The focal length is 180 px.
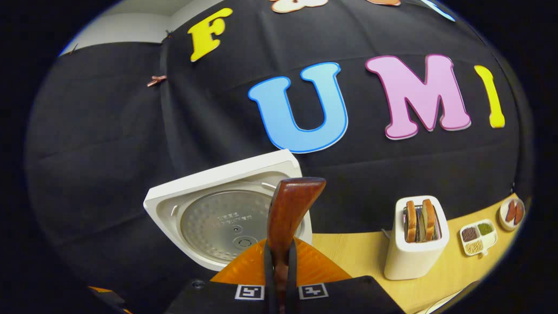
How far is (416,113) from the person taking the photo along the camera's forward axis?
39.7 centimetres

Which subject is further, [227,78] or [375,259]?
[227,78]

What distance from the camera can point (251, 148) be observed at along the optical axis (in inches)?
25.05

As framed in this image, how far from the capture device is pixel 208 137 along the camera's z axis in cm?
64.7

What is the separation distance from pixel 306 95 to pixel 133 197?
0.961 metres

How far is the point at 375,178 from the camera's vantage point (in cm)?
51.8

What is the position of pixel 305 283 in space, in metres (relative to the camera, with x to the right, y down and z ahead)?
(0.015, 0.076, 0.068)

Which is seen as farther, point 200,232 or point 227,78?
point 227,78

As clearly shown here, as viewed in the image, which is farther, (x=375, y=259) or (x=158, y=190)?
(x=375, y=259)

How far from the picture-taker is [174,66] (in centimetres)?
60.3

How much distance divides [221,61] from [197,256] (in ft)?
2.414

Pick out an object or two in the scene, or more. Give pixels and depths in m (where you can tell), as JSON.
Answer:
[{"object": "spoon handle", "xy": [288, 213], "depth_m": 0.103}, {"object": "toaster", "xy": [417, 240]}, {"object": "lid", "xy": [224, 215], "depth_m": 0.228}]

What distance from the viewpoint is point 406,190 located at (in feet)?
1.541

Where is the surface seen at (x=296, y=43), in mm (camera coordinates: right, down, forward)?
(64, -469, 503)

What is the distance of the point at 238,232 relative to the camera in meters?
0.237

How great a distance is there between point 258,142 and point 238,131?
0.088m

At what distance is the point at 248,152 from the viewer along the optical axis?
0.640 meters

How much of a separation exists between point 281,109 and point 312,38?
0.333 meters
